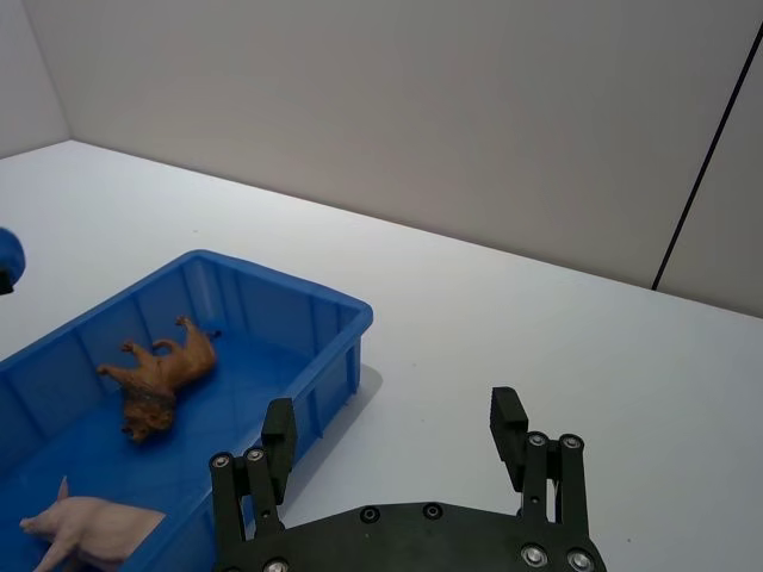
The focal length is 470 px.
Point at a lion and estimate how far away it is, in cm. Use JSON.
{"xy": [160, 377], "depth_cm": 33.0}
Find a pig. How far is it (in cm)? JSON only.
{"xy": [88, 527], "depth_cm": 23.8}
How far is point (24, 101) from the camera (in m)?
0.734
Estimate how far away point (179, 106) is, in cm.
66.8
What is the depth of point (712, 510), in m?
0.286
